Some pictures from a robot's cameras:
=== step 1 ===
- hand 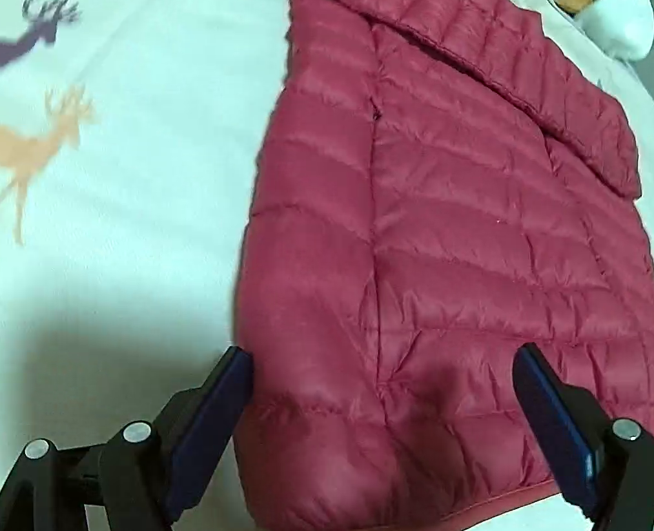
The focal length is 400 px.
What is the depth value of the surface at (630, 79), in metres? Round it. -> Roughly 0.63 m
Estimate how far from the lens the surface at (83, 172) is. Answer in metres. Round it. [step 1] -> Roughly 0.13 m
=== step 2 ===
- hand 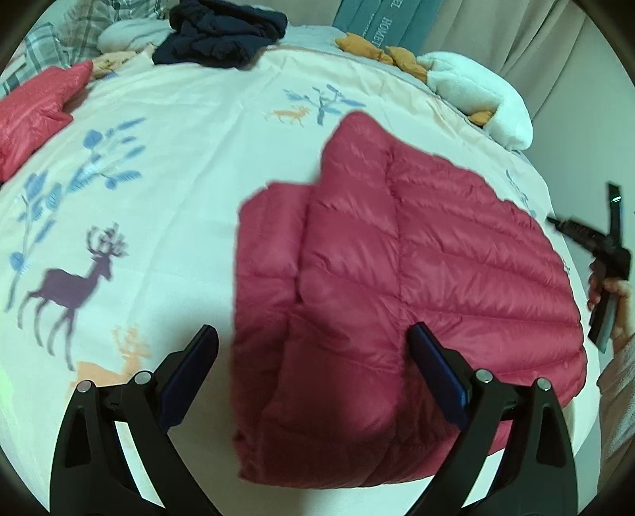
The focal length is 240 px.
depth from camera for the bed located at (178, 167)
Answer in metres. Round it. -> Roughly 0.20 m
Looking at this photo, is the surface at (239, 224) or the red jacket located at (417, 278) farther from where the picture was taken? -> The surface at (239, 224)
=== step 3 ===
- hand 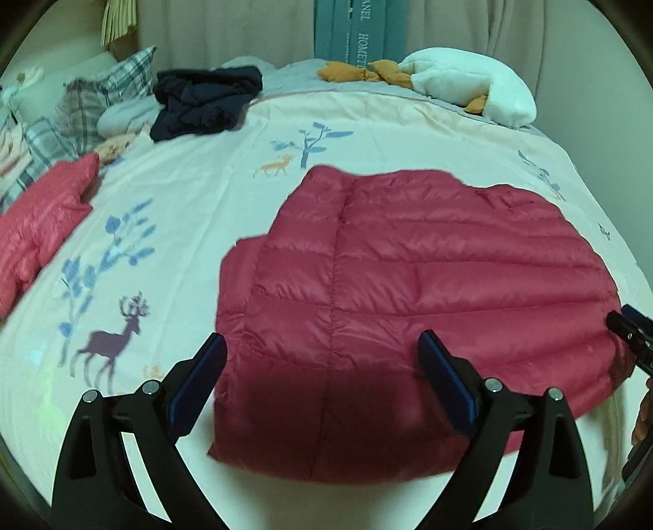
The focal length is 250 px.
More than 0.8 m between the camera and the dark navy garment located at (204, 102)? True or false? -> False
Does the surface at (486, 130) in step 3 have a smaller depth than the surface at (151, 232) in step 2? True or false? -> False
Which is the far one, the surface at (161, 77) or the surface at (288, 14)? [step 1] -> The surface at (288, 14)
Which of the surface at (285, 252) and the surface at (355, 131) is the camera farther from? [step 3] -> The surface at (355, 131)
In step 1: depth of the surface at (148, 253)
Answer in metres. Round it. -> Roughly 0.13 m
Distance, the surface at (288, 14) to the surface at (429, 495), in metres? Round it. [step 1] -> Roughly 0.28 m
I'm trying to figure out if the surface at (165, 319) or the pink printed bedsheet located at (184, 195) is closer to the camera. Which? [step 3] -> The surface at (165, 319)
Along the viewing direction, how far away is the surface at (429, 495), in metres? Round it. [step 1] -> Roughly 0.11 m
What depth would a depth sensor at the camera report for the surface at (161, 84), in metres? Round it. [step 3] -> Roughly 0.42 m
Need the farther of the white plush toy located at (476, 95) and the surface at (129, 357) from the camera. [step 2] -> The white plush toy located at (476, 95)
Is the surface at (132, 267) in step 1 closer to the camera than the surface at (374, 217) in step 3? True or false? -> True
